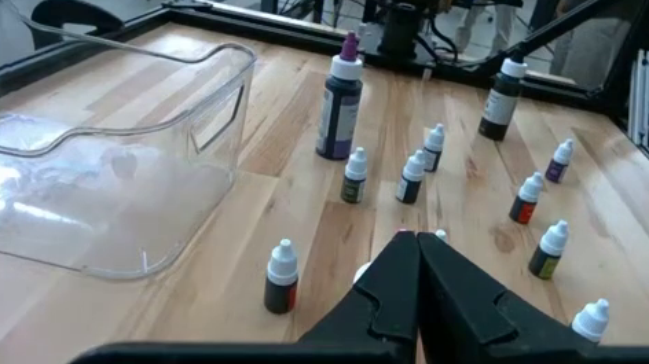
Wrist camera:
how far ahead of the gripper tips is the small bottle at pixel [547, 254] along its axis
a) 8 inches b) 16 inches
Answer: a) 8 inches
Follow the gripper's pointing line: does it get within 2 inches of the white cap at pixel [285, 261]?
a) Yes b) No
Answer: b) No
Compute the distance along the gripper's forward axis from the finger tips to the white cap at pixel [285, 261].
a) 8 inches b) 5 inches c) 14 inches d) 3 inches
Answer: b) 5 inches
My fingers vs the small bottle at pixel [547, 254]: how far apart, left to right?
a) 4 inches right b) 4 inches left
Answer: a) 4 inches right
